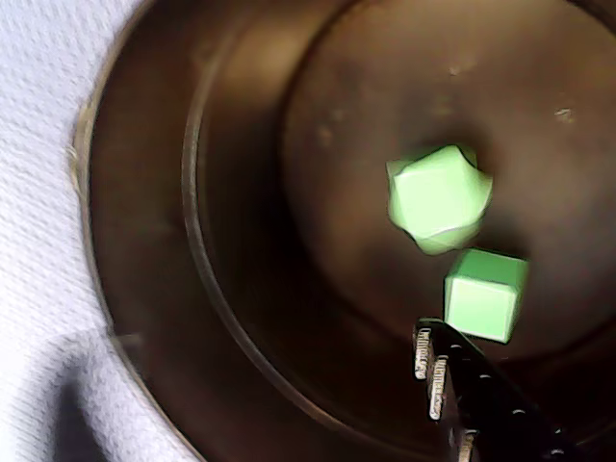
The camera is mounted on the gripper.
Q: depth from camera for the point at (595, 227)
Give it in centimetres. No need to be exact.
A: 17 centimetres
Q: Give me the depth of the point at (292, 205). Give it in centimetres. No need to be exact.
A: 21 centimetres
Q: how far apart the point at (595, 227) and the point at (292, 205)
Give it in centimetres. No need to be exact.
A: 12 centimetres
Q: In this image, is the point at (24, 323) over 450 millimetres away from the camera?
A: no
